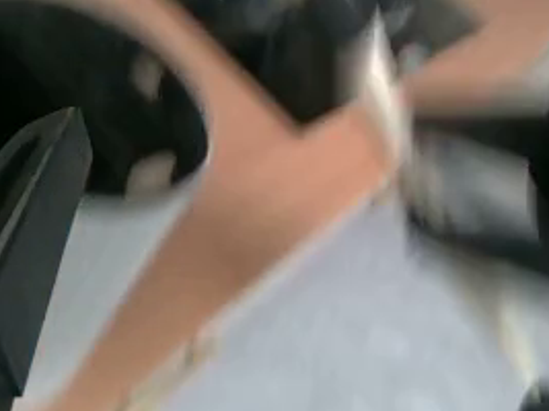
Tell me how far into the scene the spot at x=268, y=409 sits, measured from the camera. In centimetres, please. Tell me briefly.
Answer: Close to 144.8 centimeters.
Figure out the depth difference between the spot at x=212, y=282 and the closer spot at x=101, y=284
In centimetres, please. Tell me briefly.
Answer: Something like 24.2 centimeters.
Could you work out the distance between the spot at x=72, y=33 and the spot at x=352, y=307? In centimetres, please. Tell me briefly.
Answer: Somewhere around 147.6 centimeters.
